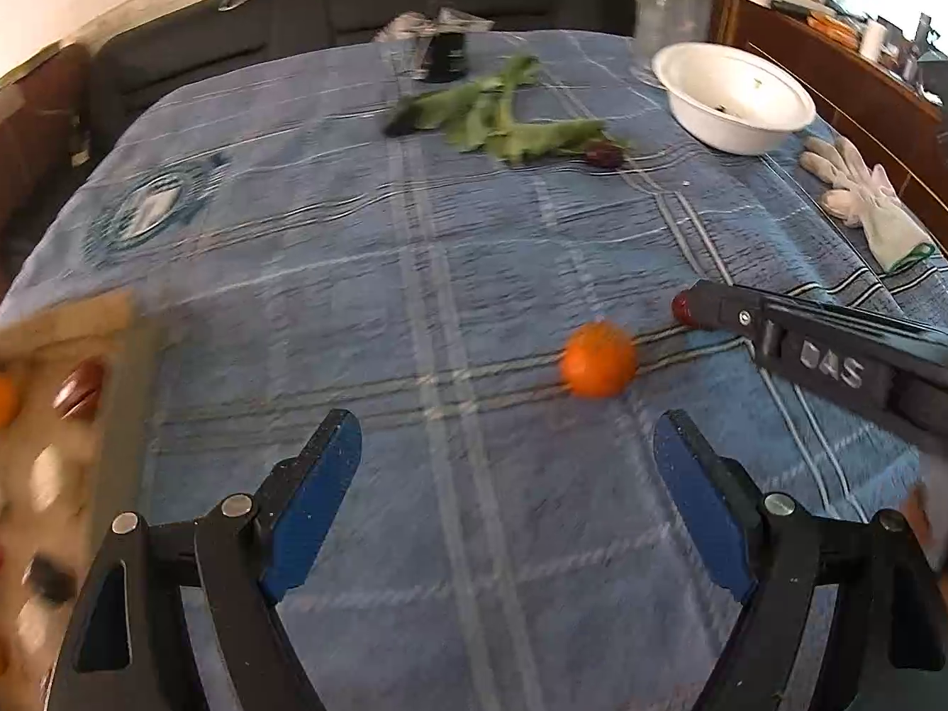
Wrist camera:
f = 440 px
In reality, the tangerine at pixel (599, 361) is 0.031 m wide.
Along the camera's viewing axis, the tangerine at pixel (599, 361) is 0.165 m out.
